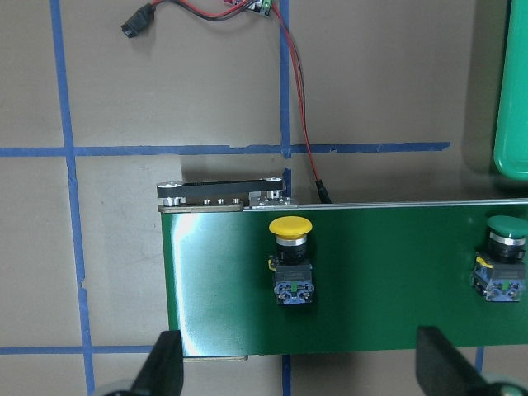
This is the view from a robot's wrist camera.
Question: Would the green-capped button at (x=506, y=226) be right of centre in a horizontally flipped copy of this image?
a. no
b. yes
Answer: a

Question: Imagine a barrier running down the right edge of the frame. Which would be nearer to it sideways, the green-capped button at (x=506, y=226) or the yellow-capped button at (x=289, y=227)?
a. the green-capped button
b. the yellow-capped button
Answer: a

